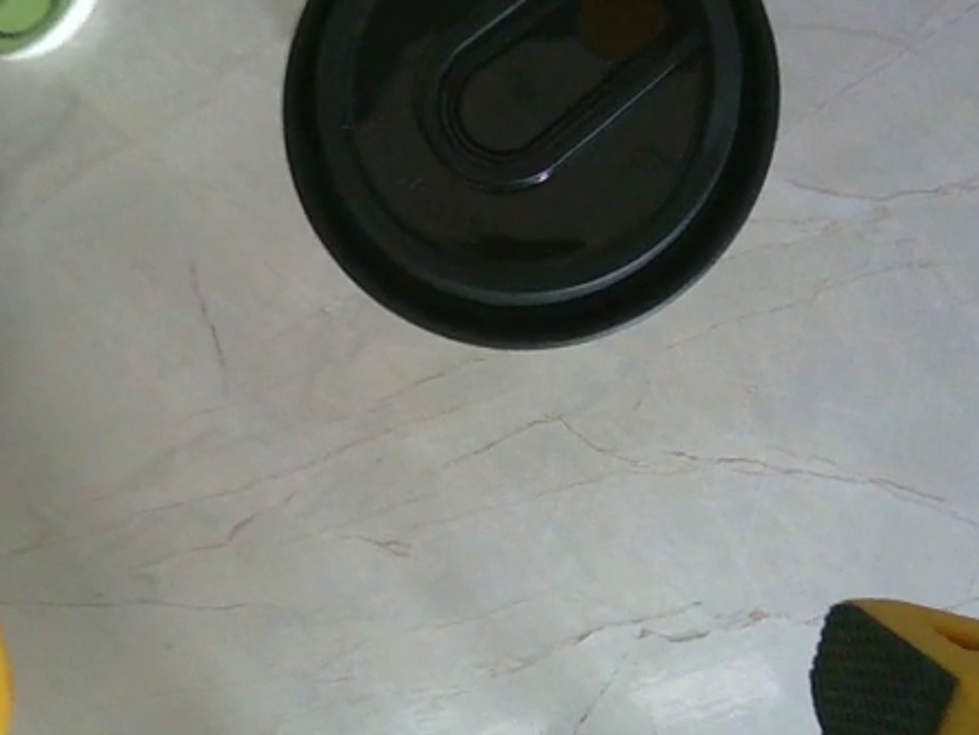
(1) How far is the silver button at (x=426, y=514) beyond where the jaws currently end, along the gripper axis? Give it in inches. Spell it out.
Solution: Not found.
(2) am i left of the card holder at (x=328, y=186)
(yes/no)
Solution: Card holder not visible.
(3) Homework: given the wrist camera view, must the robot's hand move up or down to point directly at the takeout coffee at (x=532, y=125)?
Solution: Up.
